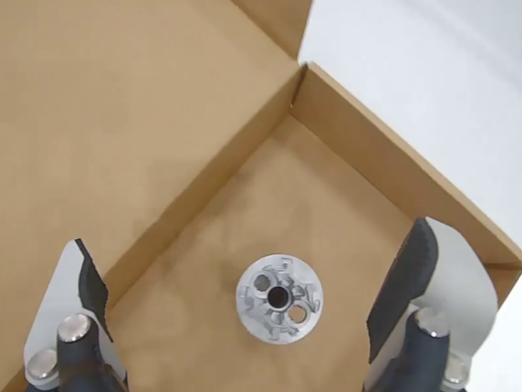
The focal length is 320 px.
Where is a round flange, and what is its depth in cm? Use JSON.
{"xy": [277, 292], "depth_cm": 19.9}
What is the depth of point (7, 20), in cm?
18.1
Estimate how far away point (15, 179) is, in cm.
17.7
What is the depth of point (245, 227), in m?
0.25
